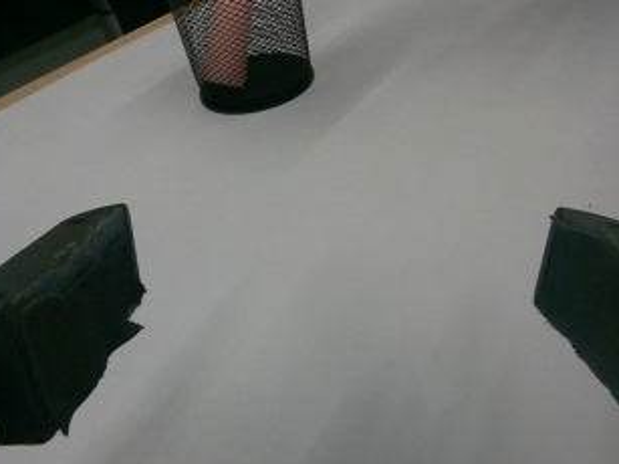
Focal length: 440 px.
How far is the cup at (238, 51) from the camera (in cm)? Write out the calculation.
Actual size ~ 7.6 cm
Endpoints: (191, 60), (306, 40)
Size in pixels = sqrt((306 - 191)**2 + (60 - 40)**2) = 117 px
Distance from the camera = focal length * actual size / size in pixels = 440 * 7.6 / 117 = 28.6 cm
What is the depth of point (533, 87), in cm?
25.8
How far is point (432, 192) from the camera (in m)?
0.205
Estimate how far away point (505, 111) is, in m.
0.244
